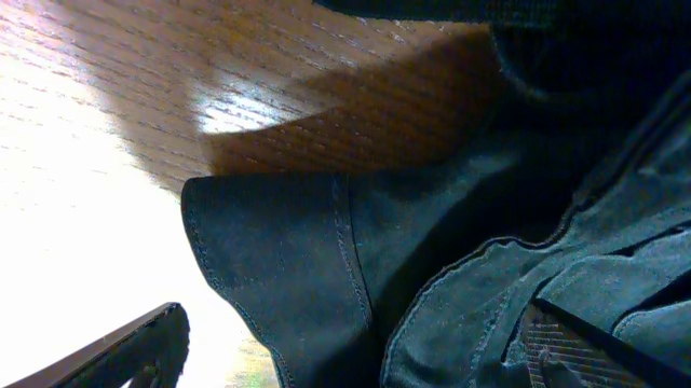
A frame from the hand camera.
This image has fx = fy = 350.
Query: Determine the lateral and vertical displacement of the end effector required to align it with the stitched hem located at (344, 232) in the end effector's frame. Measure in centimeters.
Result: right: 0.0 centimetres and up: 2.0 centimetres
Query: From the tips of the fingers, how far forward along the approach axis is the stitched hem located at (344, 232)? Measure in centimeters.
Result: roughly 1.2 centimetres
